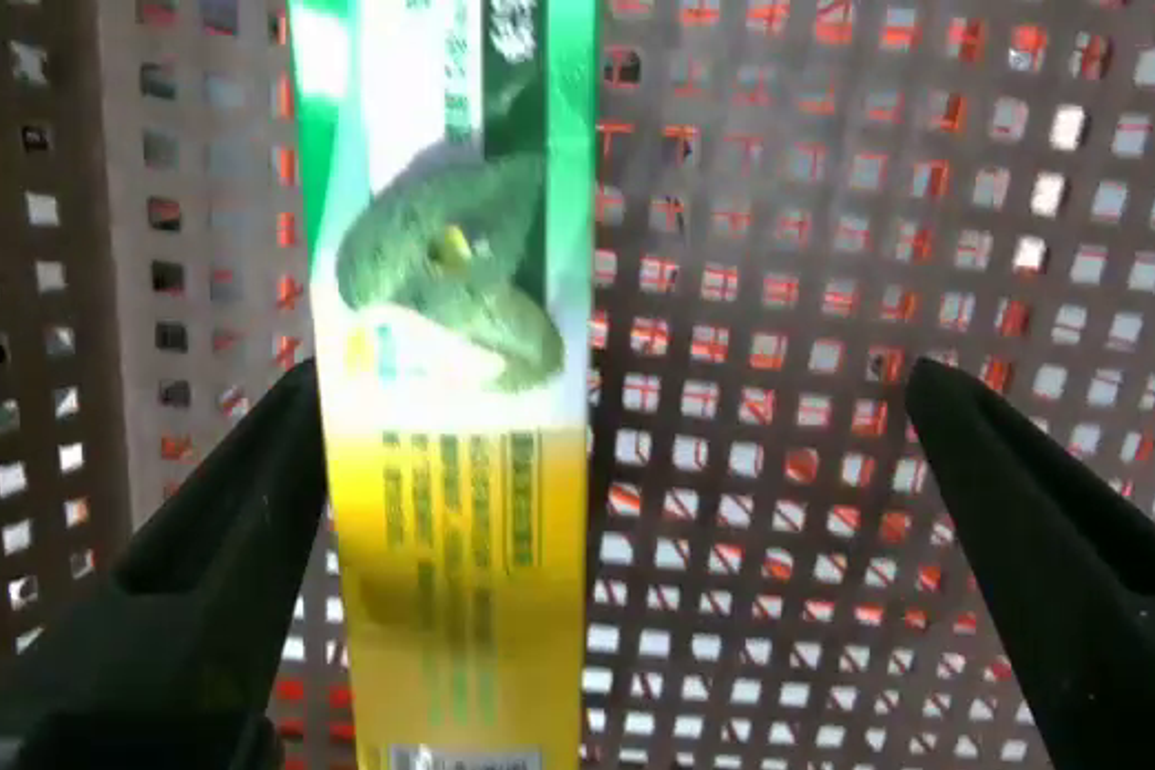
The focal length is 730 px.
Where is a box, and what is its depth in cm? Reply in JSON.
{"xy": [445, 102], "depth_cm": 8.1}
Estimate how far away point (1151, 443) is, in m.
0.148
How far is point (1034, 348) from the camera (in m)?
0.142
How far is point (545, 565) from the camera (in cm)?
9.7
